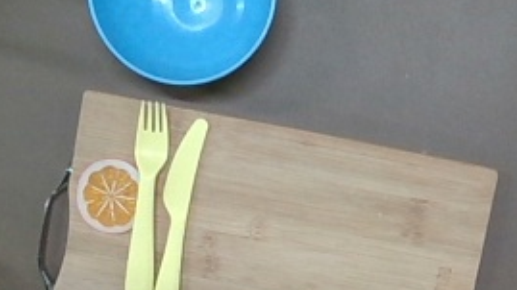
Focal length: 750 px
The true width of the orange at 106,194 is 5 centimeters.
